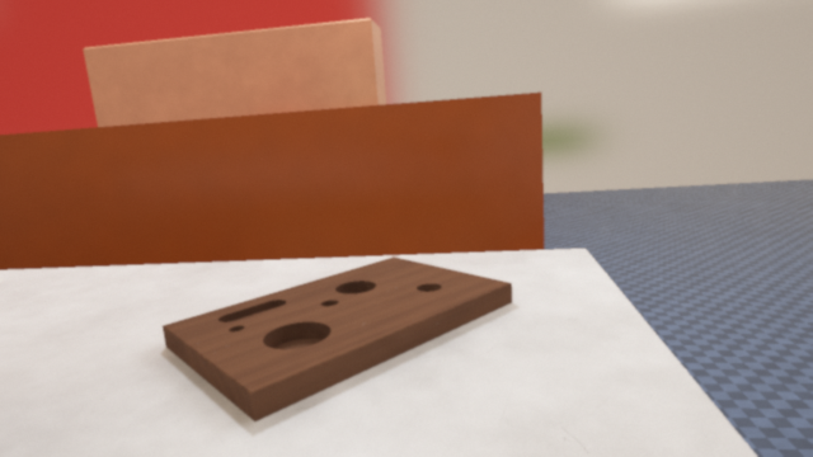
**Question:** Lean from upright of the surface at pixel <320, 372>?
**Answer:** 1 degree.

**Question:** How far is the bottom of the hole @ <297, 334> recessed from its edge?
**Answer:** 1.0 cm.

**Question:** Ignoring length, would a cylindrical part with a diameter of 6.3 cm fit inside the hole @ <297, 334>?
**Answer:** No.

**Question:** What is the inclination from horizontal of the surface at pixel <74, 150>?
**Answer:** 90 degrees.

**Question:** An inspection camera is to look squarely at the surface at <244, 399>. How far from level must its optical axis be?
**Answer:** 1 degree.

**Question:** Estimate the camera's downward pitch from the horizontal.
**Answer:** 12 degrees.

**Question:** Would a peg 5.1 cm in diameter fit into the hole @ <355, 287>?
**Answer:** No.

